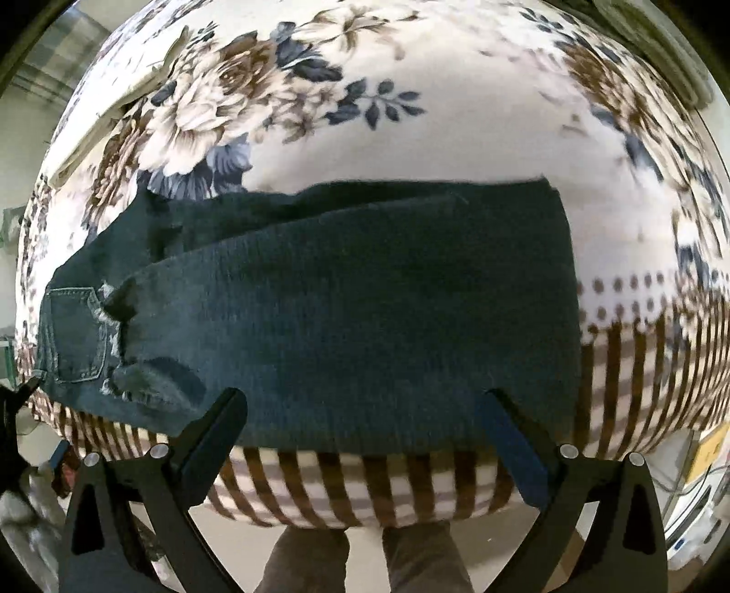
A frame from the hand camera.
| greater camera distance (the floral blanket at 411,137, the spot at pixel 524,295) | floral blanket at 411,137 |
| depth at the spot at pixel 195,163 (centimetres) | 23.4 |
| depth of the spot at pixel 533,371 (centimetres) | 15.2 |
| range to the spot at pixel 242,265 (centimetres) | 17.9 |
| dist the spot at pixel 195,163 to the floral blanket at 411,137 (centimetres) | 22.5 |
